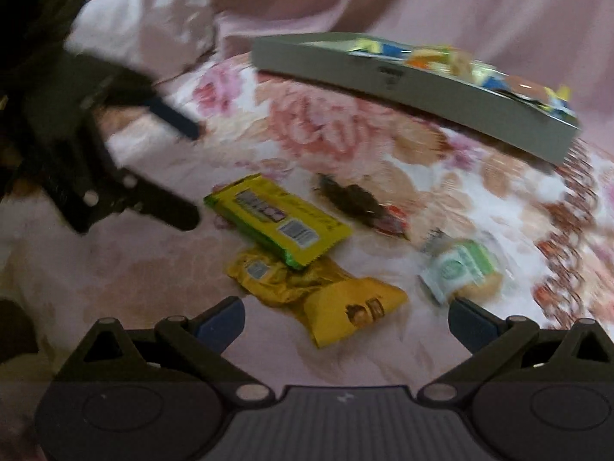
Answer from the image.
Can you tell me which is farther away, the green-and-white packet at (460,270) or the candy at (357,199)?
The candy
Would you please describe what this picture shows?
A black gripper reaches over a floral cloth with several wrapped snacks or sweets on it, with another dark robotic gripper at the left and a grey box of wrapped items behind.
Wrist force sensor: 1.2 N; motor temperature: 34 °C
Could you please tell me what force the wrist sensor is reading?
1.2 N
Judging from the image, how far is the green-and-white packet at (460,270) from the candy at (357,199) in centimetres?
9.9 cm
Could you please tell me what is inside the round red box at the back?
The box at the back is actually grey and long with straight sides, and it holds colourful wrapped items.
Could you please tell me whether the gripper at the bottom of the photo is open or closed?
It is open.
distance from camera to the tray at (430,96) in centimetres?
24.4 cm
